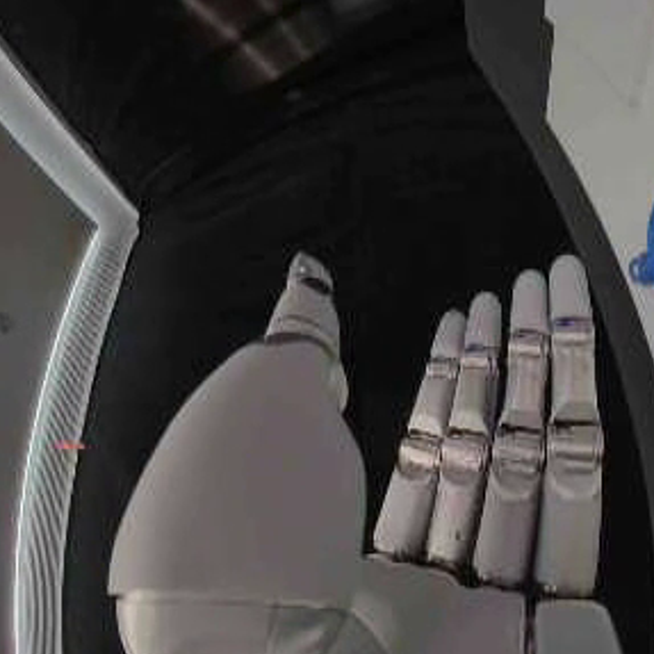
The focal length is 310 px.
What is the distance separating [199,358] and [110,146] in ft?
3.718

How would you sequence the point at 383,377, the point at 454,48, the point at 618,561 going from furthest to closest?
the point at 454,48
the point at 383,377
the point at 618,561

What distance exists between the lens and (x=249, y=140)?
1.325 metres

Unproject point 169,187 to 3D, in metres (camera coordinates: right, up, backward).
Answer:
(-0.852, 0.617, -1.517)

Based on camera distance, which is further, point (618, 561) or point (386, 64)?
point (386, 64)

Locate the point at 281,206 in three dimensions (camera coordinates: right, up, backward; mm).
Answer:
(-166, 348, -1079)

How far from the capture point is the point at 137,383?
1106mm

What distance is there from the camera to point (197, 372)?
96.9 centimetres

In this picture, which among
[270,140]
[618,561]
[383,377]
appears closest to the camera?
[618,561]

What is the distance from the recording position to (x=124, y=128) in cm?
123.9

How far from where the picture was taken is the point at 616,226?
0.646ft

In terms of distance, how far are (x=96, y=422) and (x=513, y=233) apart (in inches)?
66.78

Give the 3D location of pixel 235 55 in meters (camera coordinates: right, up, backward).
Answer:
(-0.373, 0.866, -1.045)

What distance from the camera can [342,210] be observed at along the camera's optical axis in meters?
0.944

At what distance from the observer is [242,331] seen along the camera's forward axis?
94.2cm

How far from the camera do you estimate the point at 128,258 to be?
1.527 meters

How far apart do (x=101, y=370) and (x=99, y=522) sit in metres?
0.586

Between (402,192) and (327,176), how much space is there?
0.951ft

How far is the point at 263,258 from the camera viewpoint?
3.340 ft

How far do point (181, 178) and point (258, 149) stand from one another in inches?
19.22

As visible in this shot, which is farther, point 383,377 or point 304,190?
point 304,190

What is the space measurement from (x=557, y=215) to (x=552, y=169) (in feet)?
1.552
